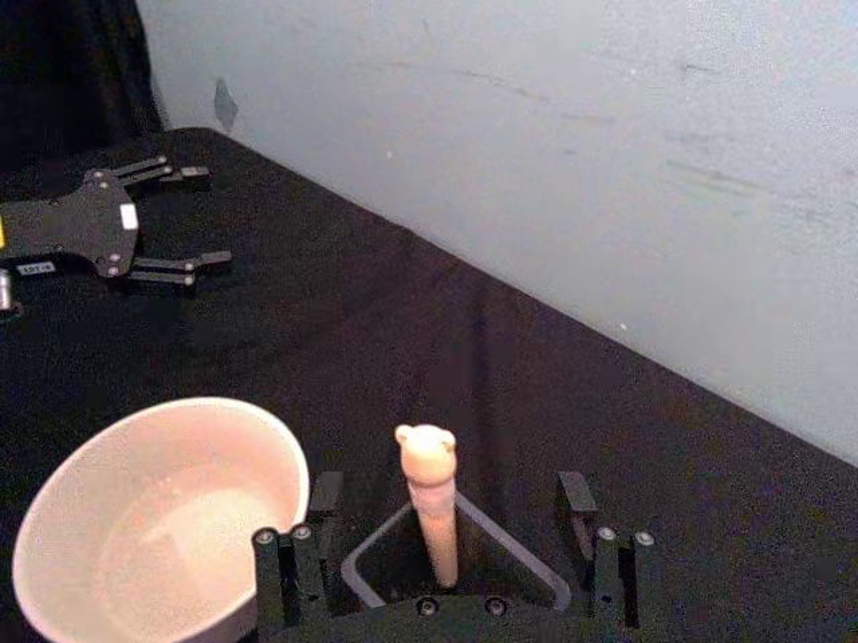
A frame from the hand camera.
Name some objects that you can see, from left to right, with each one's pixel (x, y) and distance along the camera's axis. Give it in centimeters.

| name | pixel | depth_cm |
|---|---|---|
| white bowl | [144, 533] | 29.6 |
| beige bear-head pen | [428, 456] | 17.5 |

